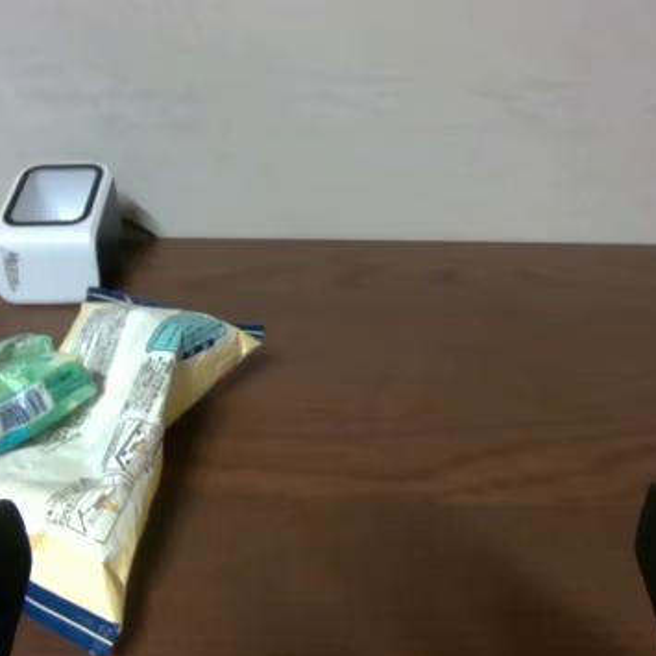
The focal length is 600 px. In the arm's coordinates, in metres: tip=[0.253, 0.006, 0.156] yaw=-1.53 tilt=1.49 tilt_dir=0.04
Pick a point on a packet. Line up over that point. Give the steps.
Packet: at (76, 479)
Spot straight below the gripper: below the picture
Error right in the picture ~ -0.113 m
Error up in the picture ~ 0.137 m
Picture right, in the arm's axes = (cos(yaw), sin(yaw)) = (cos(-1.53), sin(-1.53)) = (0.041, -0.999)
Picture up, in the arm's axes = (-sin(yaw), cos(yaw)) = (0.999, 0.041)
Move = error right * picture right + error up * picture up = -0.113 * (0.041, -0.999) + 0.137 * (0.999, 0.041) = (0.132, 0.119) m
Target = tip + move = (0.253, 0.006) + (0.132, 0.119) = (0.385, 0.125) m
Distance to move = sqrt(0.132**2 + 0.119**2) = 0.178 m
Already lined up (within 0.02 m)? 0.178 >= 0.02, so no
